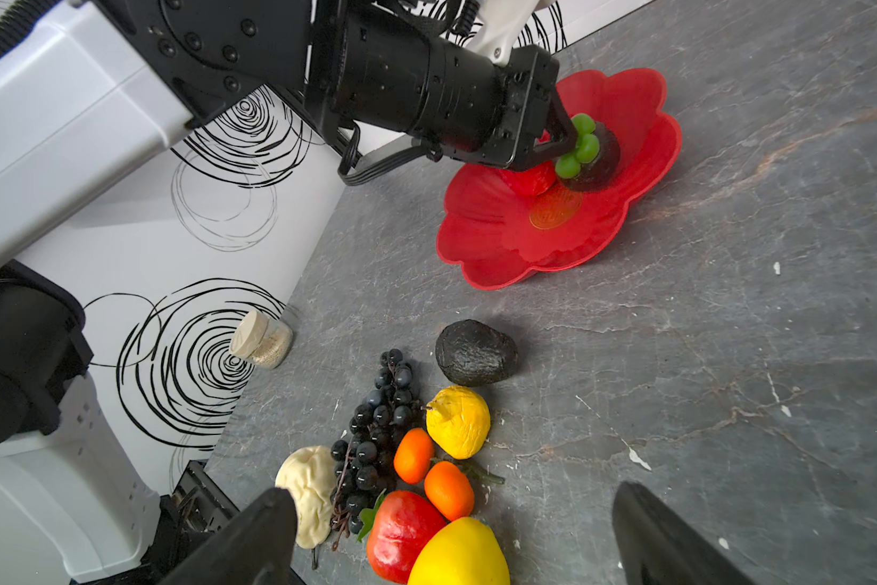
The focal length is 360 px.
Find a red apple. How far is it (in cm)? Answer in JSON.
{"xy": [409, 521], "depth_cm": 27.4}
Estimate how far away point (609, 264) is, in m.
0.32
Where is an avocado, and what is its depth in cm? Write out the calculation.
Location: (477, 352)
Edge pixels: (436, 361), (514, 343)
Apparent size = √((514 - 436)² + (361 - 343)²) = 80 px
Real size ≈ 7.1 cm
Depth = focal length × real size / apparent size = 360 × 7.1 / 80 = 31.9 cm
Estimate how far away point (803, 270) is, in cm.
22.8
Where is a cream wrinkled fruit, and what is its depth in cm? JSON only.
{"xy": [306, 477], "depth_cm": 35.1}
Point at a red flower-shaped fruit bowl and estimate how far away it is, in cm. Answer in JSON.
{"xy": [519, 226], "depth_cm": 41.0}
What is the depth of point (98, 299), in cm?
59.8
